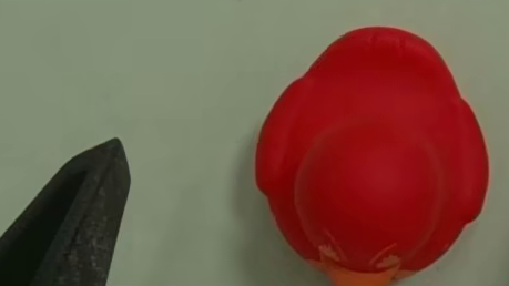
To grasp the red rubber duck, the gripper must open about 45mm.
